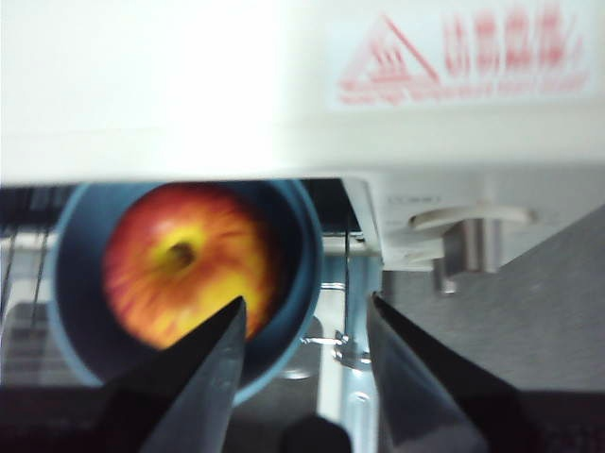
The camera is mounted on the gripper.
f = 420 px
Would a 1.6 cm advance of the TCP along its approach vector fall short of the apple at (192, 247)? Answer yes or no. Yes.
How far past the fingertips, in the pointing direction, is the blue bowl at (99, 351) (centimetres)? ~3.0 cm.
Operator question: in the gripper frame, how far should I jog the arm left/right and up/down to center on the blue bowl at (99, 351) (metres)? 0.086 m to the left / 0.040 m down.
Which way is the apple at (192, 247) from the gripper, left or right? Left.
